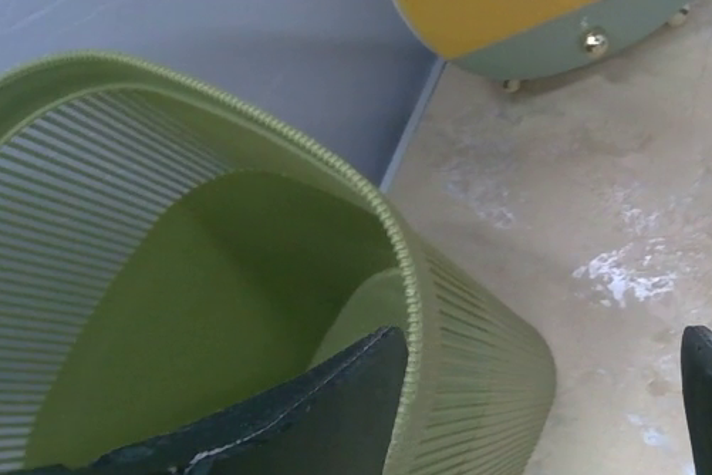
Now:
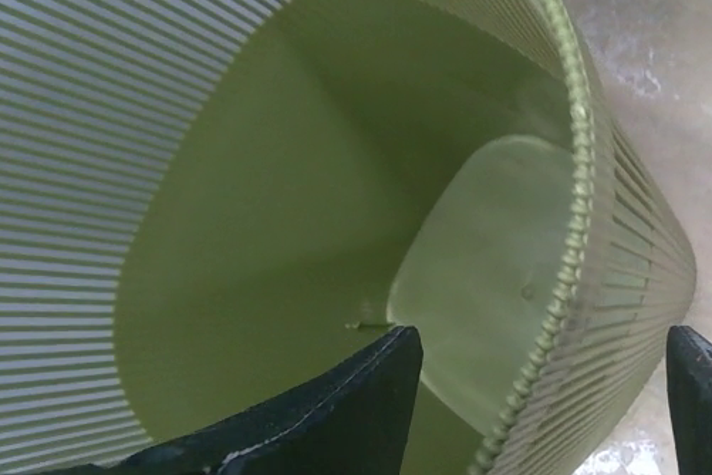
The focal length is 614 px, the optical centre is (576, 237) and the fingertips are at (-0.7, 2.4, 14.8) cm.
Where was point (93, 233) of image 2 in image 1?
[12, 384]
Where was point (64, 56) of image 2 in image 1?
[4, 240]
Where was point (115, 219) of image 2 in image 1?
[33, 371]
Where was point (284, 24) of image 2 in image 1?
[191, 203]
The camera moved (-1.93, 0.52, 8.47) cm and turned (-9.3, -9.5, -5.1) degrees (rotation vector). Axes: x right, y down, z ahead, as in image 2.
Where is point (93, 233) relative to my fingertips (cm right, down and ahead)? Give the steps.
Same point in image 1: (12, 384)
Lens distortion: small
Corrected for the turn = (12, 384) rotated by (9.3, 9.5, 5.1) degrees = (179, 231)
Disparity in x = 179 - 93 = 86 px
Pixels from centre = 179 - 576 = -397 px
Depth = (focal length * move right - pixels from centre * move ahead) / disparity = (614 * (-1.93) - (-397) * 8.47) / 86 = (-1185.02 - (-3362.59)) / 86 = 2177.57 / 86 = 25.3 cm
Right of the camera ~ -20.3 cm
Down from the camera ~ -0.1 cm
Offset = (right, down, depth) - fingertips = (-20.3, -0.1, 25.3) - (-0.7, 2.4, 14.8) = (-19.6, -2.5, 10.5) cm
If I closed now, would that point be between the fingertips? no
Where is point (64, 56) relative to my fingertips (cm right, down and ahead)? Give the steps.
Same point in image 1: (4, 240)
Lens distortion: small
Corrected for the turn = (4, 240) rotated by (9.3, 9.5, 5.1) degrees = (168, 104)
Disparity in x = 168 - 64 = 104 px
Pixels from centre = 168 - 576 = -408 px
Depth = (focal length * move right - pixels from centre * move ahead) / disparity = (614 * (-1.93) - (-408) * 8.47) / 104 = (-1185.02 - (-3455.76)) / 104 = 2270.74 / 104 = 21.8 cm
Right of the camera ~ -18.5 cm
Down from the camera ~ -6.5 cm
Offset = (right, down, depth) - fingertips = (-18.5, -6.5, 21.8) - (-0.7, 2.4, 14.8) = (-17.8, -8.9, 7.0) cm
If I closed now, would that point be between the fingertips? no
